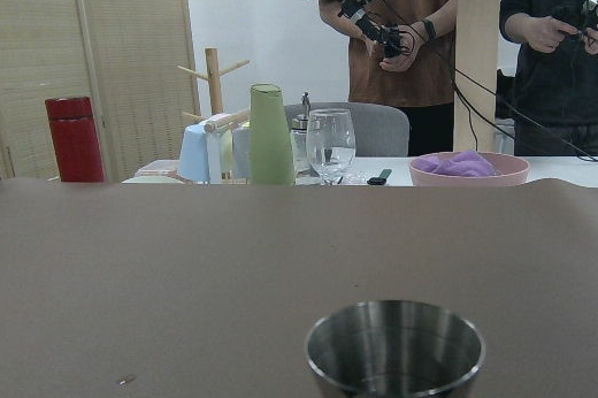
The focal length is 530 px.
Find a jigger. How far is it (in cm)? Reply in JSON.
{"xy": [395, 365], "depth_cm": 16.5}
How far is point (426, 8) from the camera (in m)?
1.593
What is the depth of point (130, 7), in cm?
189.0
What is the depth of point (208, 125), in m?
0.855
